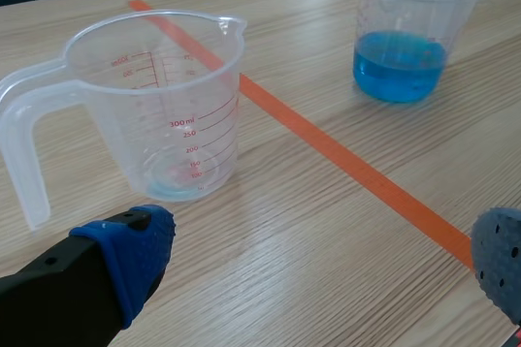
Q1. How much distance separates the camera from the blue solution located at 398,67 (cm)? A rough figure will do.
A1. 30

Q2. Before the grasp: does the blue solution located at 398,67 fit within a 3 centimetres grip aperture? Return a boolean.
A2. False

